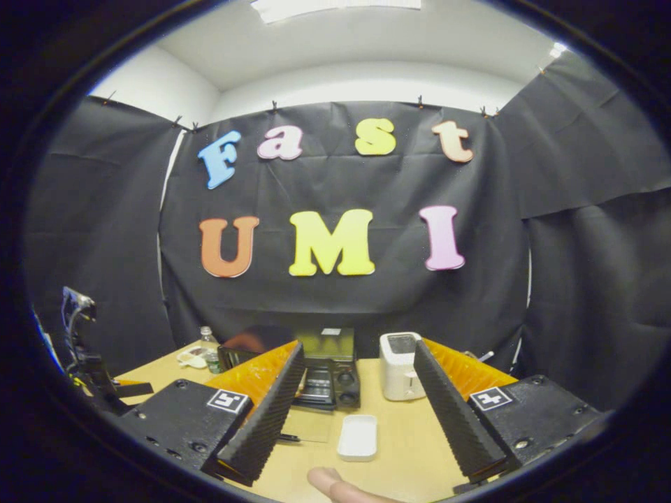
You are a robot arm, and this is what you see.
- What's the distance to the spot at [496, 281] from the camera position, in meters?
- 0.757 m
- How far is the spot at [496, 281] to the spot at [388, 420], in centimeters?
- 74.7 cm
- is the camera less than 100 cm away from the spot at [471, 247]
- yes
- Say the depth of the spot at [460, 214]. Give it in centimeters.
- 81.7 cm
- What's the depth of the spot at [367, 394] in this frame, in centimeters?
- 50.6 cm
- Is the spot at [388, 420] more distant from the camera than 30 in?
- no
